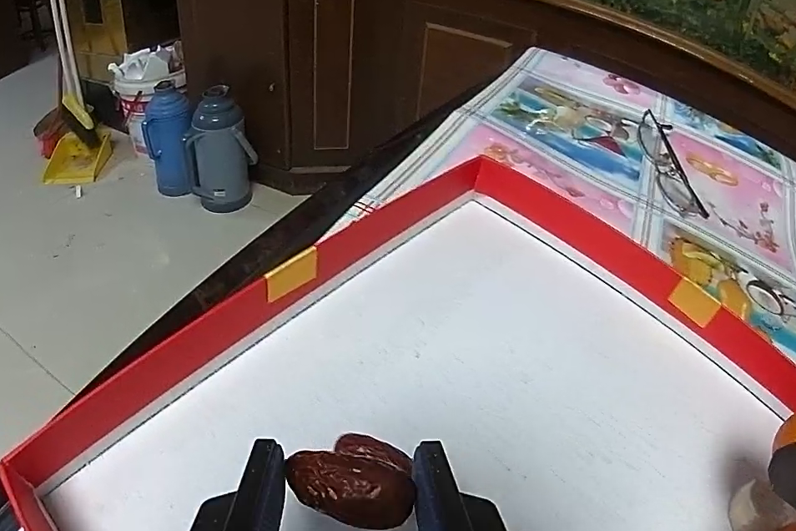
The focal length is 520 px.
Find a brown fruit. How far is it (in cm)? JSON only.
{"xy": [365, 493], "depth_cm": 11.5}
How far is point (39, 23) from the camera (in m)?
2.630
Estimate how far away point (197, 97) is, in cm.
144.6
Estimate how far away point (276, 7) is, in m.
1.100
